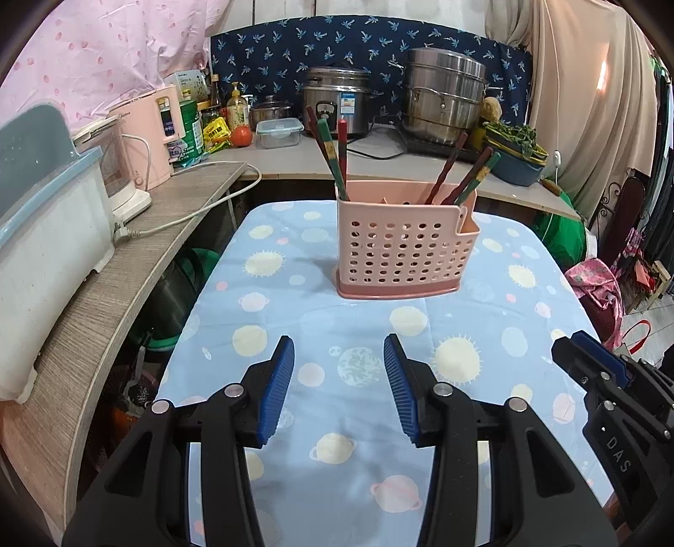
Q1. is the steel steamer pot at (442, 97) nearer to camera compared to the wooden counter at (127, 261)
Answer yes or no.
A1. No

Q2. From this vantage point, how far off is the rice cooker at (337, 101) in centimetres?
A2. 69.9 cm

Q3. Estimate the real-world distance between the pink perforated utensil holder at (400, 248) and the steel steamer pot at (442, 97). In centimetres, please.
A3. 61.2 cm

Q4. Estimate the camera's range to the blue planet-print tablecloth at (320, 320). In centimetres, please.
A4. 32.7 cm

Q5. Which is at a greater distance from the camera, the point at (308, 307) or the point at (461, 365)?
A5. The point at (308, 307)

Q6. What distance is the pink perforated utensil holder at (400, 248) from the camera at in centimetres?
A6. 29.9 cm

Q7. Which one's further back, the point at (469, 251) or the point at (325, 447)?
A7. The point at (469, 251)

